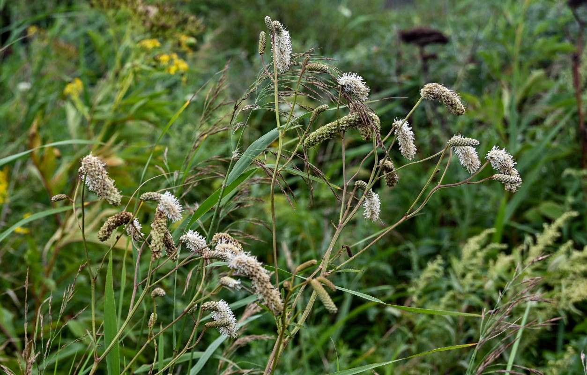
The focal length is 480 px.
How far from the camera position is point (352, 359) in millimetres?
2350

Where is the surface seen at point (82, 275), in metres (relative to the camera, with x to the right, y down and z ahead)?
(-0.93, 0.39, 2.12)

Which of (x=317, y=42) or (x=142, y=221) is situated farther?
(x=317, y=42)

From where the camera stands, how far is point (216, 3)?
573 centimetres

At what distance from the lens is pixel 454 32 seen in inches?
162

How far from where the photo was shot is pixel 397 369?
6.47 ft

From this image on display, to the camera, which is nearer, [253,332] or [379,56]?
[253,332]

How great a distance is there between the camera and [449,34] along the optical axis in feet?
13.4

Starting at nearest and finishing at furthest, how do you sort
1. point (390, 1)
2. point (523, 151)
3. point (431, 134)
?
point (523, 151) < point (431, 134) < point (390, 1)

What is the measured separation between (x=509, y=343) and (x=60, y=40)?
16.2ft

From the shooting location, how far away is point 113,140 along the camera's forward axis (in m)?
2.29

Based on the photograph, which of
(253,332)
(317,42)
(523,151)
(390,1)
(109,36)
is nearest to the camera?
(253,332)

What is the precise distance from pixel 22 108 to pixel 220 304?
312 cm

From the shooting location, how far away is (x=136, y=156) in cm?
221

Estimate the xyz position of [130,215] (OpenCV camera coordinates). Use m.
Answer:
(-0.27, 0.05, 0.80)

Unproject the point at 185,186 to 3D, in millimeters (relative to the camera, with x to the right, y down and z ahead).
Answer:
(-346, -2, 1533)

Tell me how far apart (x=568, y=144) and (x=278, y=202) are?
5.89ft

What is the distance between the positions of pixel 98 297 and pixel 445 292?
64.6 inches

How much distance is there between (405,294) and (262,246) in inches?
35.3

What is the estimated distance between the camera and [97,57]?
13.3 ft

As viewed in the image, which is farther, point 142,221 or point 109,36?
point 109,36

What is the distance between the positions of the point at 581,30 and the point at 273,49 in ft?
9.07

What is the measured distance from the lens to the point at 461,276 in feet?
7.68
